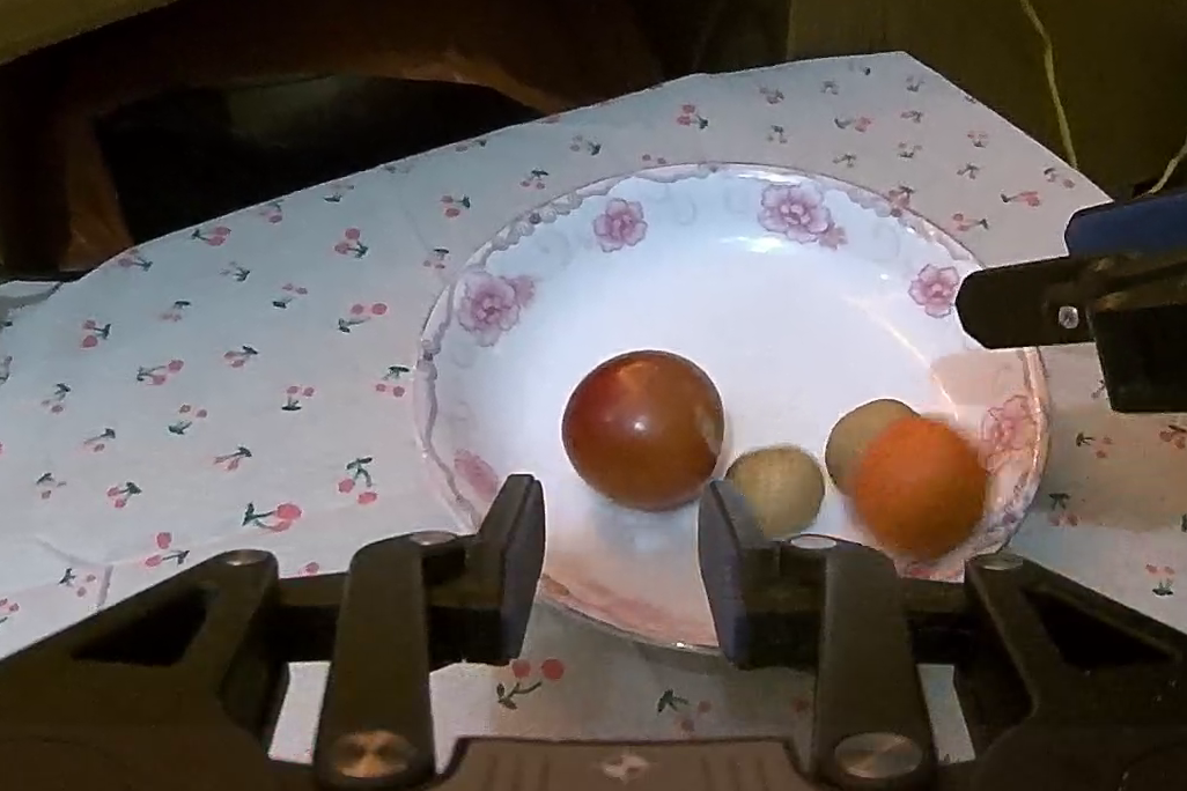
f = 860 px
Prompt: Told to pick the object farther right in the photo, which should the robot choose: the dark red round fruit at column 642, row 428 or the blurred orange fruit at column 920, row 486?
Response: the blurred orange fruit

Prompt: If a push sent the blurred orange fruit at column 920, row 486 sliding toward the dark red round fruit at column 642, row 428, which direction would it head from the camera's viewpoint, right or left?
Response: left

